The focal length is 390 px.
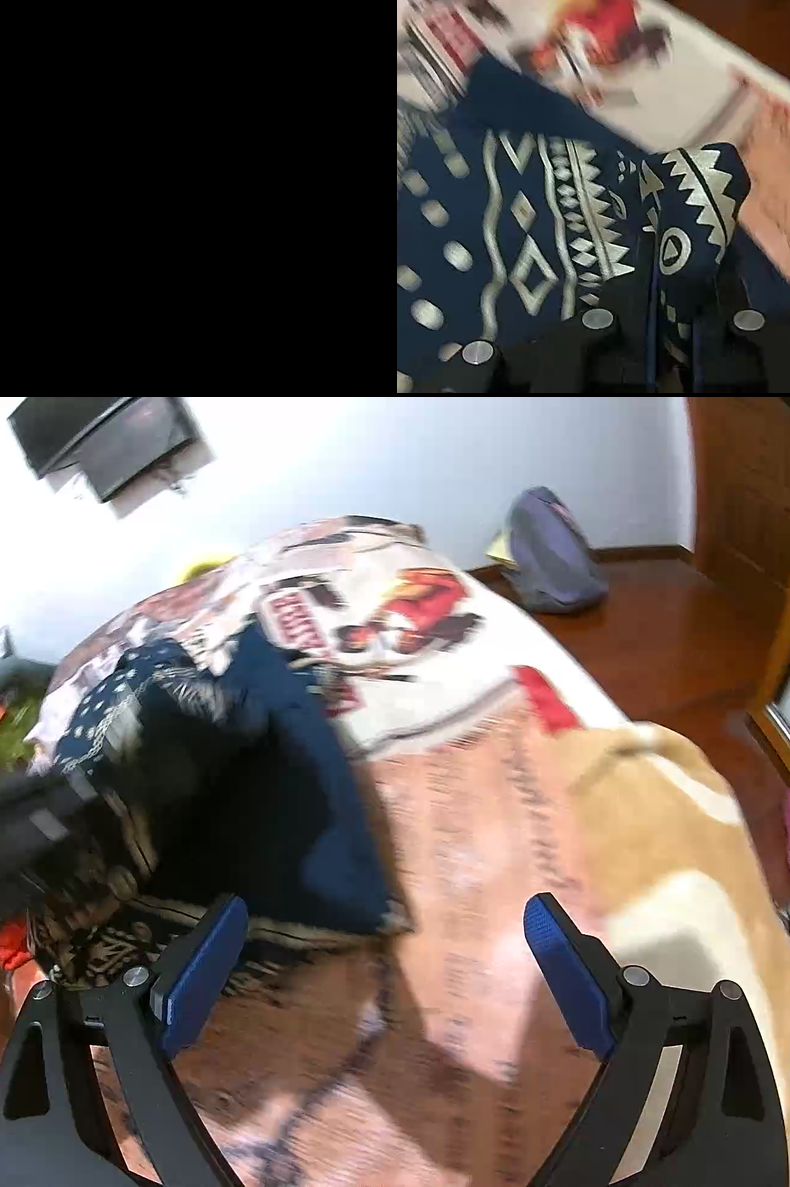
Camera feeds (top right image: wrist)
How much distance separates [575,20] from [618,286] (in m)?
0.35

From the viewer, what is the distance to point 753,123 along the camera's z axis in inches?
10.71

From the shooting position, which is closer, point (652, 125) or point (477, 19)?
point (652, 125)

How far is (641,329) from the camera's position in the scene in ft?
0.26

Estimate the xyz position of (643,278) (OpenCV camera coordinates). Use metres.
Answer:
(0.011, 0.020, 0.092)

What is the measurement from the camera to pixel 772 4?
1184mm

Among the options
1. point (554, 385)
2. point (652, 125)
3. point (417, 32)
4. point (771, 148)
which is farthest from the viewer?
point (417, 32)

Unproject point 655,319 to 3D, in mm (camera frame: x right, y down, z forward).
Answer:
(12, 27, 81)

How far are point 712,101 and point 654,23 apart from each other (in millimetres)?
133

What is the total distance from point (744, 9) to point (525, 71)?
1.13 meters

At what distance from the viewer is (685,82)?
31.8 centimetres

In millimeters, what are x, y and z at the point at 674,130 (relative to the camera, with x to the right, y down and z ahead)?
(61, -49, 286)

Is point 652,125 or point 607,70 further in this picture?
point 607,70

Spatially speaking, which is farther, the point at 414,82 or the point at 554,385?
the point at 414,82

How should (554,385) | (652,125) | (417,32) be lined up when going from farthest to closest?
1. (417,32)
2. (652,125)
3. (554,385)

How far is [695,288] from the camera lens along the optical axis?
91mm

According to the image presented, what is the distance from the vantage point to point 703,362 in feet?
0.23

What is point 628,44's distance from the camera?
36.0 cm

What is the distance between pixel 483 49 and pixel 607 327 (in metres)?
0.34

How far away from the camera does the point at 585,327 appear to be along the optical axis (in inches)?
3.09

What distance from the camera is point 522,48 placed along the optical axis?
36.5 centimetres

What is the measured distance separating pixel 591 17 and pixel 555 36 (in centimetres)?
4.6

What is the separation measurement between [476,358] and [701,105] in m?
0.27
